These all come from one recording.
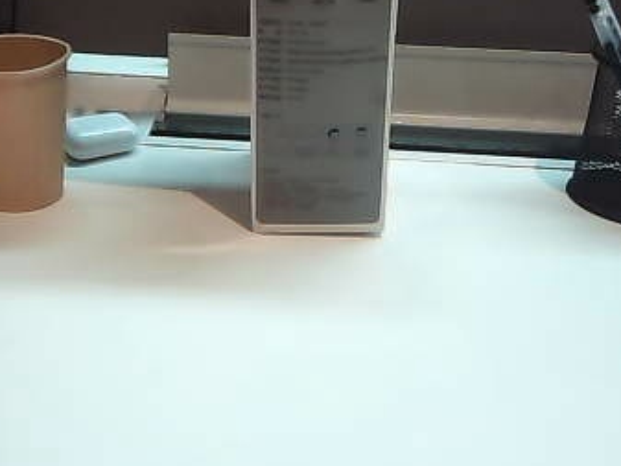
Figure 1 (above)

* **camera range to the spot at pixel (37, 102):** 471 mm.
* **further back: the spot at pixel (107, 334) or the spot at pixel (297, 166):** The spot at pixel (297, 166).
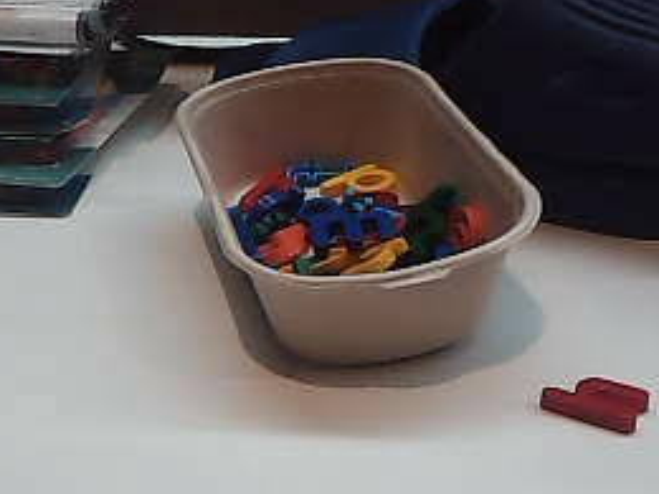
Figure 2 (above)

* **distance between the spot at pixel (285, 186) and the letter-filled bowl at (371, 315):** 147 mm.
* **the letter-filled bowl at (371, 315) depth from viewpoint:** 394 mm.
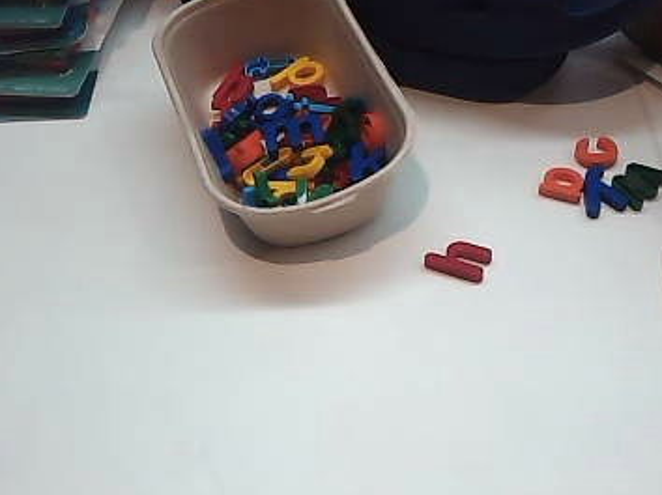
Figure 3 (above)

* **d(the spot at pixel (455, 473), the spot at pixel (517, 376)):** 60 mm.
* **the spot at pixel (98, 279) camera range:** 454 mm.
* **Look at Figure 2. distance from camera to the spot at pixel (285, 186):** 528 mm.
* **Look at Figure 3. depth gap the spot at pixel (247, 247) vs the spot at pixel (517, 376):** 70 mm.
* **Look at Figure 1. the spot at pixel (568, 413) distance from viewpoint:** 374 mm.
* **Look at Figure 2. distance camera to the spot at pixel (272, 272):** 389 mm.
